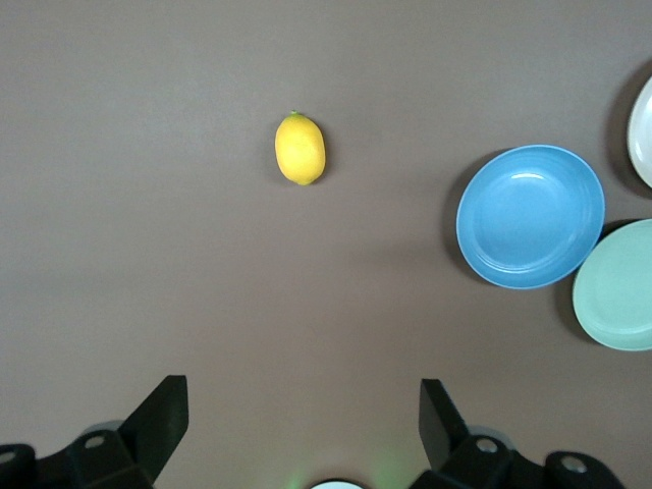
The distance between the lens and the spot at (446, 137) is 527 mm.
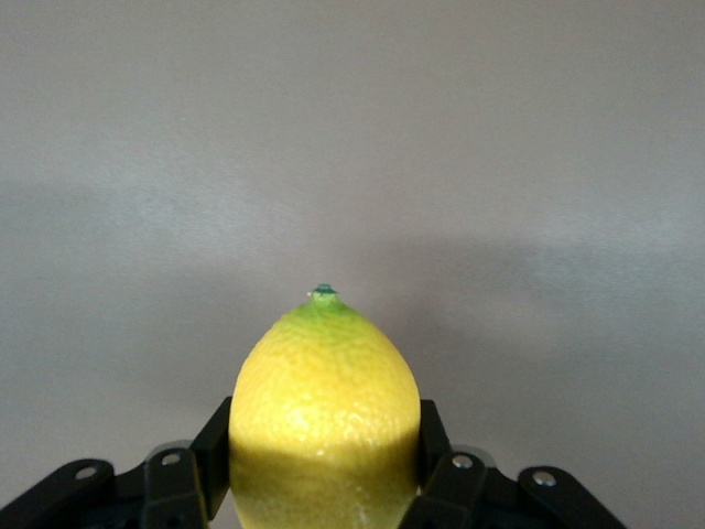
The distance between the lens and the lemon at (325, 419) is 116 mm.
